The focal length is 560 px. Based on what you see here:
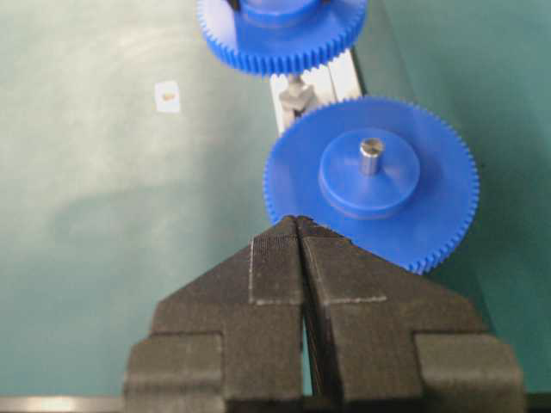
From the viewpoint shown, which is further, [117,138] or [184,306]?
[117,138]

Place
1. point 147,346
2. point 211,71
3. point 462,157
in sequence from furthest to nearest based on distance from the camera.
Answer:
point 211,71
point 462,157
point 147,346

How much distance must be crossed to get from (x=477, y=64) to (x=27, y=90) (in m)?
0.345

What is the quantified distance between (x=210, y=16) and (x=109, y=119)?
16.7 centimetres

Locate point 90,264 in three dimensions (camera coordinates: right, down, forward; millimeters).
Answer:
(-116, 32, 360)

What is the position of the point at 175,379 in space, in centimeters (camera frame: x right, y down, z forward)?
(-1.3, 2.2, 7.6)

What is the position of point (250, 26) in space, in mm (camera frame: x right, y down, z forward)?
(-10, -92, 272)

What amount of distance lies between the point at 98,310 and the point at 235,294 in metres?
0.270

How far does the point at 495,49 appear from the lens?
41.5cm

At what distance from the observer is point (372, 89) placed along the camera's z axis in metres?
0.407

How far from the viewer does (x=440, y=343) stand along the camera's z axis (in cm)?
8.0

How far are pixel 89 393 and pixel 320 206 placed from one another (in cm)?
17.0

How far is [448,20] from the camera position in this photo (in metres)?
0.433

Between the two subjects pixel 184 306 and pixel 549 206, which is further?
pixel 549 206

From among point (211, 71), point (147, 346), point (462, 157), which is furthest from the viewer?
point (211, 71)

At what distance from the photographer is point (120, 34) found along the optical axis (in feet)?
1.511

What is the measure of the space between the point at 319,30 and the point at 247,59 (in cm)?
3.7

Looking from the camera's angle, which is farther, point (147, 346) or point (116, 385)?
point (116, 385)

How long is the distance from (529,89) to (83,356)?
346 millimetres

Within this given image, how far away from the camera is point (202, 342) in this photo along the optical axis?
0.267 ft

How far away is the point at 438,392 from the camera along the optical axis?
0.245ft

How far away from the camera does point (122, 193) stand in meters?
0.384

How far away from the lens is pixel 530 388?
0.980 feet
